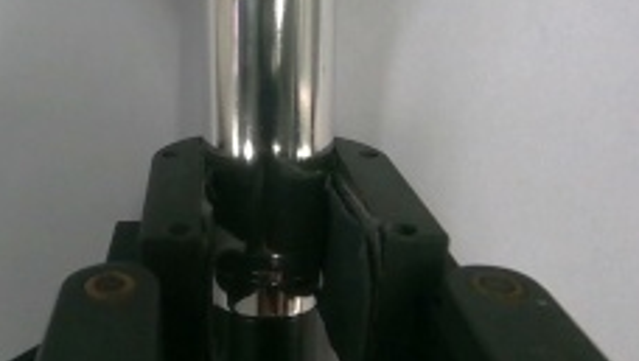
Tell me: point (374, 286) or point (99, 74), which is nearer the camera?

Point (374, 286)

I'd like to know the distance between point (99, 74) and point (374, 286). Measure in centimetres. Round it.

7 centimetres

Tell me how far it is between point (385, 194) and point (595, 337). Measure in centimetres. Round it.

7 centimetres

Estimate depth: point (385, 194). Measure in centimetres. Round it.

8 centimetres

